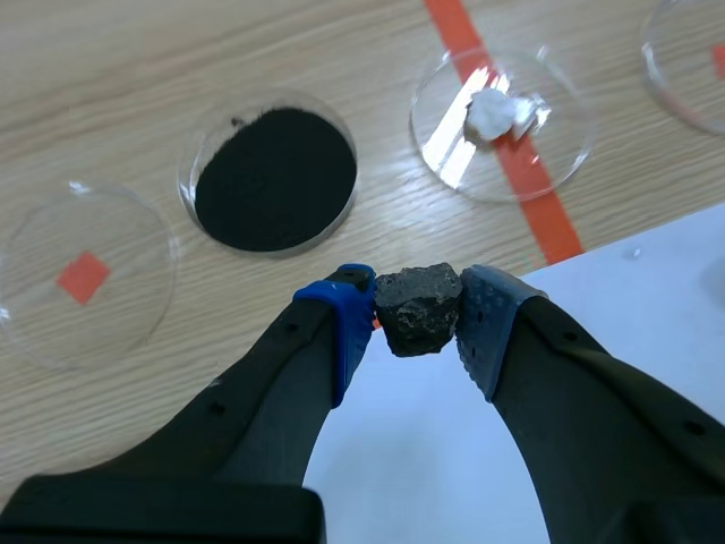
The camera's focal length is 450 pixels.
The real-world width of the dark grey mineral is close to twenty-four millimetres.
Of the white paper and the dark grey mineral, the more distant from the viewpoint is the white paper.
